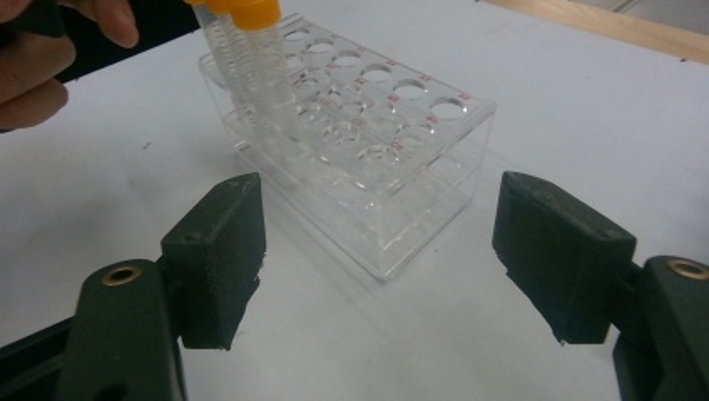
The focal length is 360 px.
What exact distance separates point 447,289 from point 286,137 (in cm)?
11.2

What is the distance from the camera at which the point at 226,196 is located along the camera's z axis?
0.291 ft

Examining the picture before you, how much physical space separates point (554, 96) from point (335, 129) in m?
0.204

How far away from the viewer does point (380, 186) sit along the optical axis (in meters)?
0.143

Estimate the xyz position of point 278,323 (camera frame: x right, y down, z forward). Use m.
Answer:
(-0.038, 0.062, 0.184)

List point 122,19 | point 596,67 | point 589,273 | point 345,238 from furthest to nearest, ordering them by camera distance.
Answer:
point 596,67 → point 345,238 → point 122,19 → point 589,273

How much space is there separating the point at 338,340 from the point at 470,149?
154 millimetres

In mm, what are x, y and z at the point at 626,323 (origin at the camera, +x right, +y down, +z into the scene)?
(53, 24, 70)

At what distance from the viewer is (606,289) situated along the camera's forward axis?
0.074 metres

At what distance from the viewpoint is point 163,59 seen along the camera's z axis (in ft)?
1.193

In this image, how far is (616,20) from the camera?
0.384 metres

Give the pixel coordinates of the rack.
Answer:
(360, 151)

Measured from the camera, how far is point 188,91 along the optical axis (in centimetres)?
32.4

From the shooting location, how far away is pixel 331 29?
0.376 metres

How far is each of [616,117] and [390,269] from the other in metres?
0.206

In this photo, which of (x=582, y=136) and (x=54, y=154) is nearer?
(x=582, y=136)

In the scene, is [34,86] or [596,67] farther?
[596,67]

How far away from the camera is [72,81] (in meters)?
0.350

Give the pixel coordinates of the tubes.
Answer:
(243, 50)
